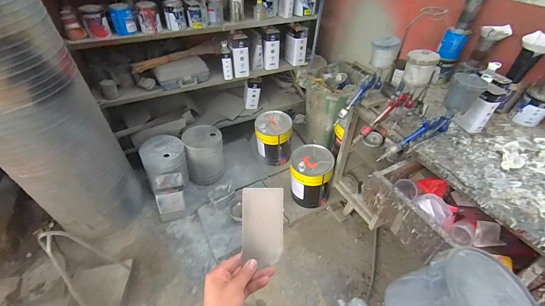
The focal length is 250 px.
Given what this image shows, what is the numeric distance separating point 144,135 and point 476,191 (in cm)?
194.7

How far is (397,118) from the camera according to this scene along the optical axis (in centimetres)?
108.3

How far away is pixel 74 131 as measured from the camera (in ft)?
3.969

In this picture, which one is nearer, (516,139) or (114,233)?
(516,139)

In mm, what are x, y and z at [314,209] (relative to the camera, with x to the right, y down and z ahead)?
(296, 397, 1771)

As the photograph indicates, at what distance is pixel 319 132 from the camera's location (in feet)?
6.396

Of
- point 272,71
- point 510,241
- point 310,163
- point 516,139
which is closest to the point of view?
point 510,241

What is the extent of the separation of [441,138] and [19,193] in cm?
242.5

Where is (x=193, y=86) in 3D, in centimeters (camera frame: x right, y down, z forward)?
(-54.1, -45.7, 175.1)

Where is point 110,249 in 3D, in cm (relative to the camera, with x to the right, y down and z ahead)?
(-98.7, 59.0, 154.9)

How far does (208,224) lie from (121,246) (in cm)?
53.9

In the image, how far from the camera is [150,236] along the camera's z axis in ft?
5.420

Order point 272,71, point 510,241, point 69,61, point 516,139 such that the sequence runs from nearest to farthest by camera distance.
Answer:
1. point 510,241
2. point 516,139
3. point 69,61
4. point 272,71

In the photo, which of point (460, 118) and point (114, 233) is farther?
point (114, 233)

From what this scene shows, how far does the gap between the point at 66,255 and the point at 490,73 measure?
2.356 metres

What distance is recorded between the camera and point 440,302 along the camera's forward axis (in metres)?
0.144

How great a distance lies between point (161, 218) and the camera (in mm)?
1730

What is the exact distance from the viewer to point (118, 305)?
135.0 cm

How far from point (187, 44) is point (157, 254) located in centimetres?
140.4

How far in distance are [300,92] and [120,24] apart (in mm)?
1493

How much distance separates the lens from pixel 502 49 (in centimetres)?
110.6

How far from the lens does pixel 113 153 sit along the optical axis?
142.0 centimetres

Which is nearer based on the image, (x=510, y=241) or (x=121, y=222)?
(x=510, y=241)
